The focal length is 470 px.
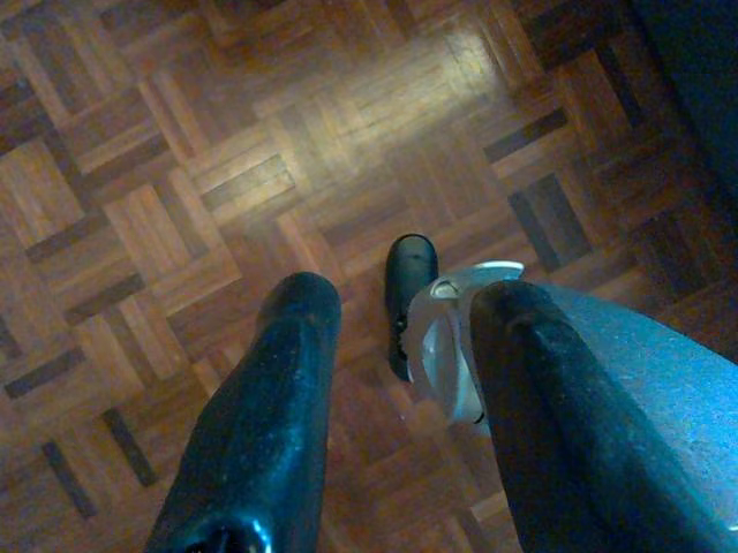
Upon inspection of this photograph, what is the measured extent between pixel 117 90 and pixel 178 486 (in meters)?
0.724

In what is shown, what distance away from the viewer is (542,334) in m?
0.073

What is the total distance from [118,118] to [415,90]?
412 millimetres

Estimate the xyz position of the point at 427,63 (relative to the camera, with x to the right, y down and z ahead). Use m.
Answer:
(0.081, -0.290, 0.636)

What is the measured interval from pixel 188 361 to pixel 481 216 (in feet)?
1.517

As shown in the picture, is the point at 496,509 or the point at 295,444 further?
the point at 496,509

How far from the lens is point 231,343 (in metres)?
0.663

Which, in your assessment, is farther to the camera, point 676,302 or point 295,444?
point 676,302

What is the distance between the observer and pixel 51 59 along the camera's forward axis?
0.638 m

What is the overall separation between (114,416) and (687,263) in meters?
0.851

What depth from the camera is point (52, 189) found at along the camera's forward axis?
0.649 metres

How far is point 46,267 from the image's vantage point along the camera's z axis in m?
0.656

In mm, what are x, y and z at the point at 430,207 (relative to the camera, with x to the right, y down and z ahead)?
(87, -94, 650)

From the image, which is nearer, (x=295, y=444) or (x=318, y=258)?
(x=295, y=444)

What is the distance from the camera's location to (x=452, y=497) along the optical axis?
67.5 centimetres

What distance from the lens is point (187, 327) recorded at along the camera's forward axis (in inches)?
26.04

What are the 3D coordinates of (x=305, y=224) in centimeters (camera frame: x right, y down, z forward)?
(-8.8, -7.2, 65.1)

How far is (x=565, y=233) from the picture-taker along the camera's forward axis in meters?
0.655

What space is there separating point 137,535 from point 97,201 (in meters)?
0.487

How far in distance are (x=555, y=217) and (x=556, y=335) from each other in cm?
63.3

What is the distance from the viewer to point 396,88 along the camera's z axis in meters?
0.637
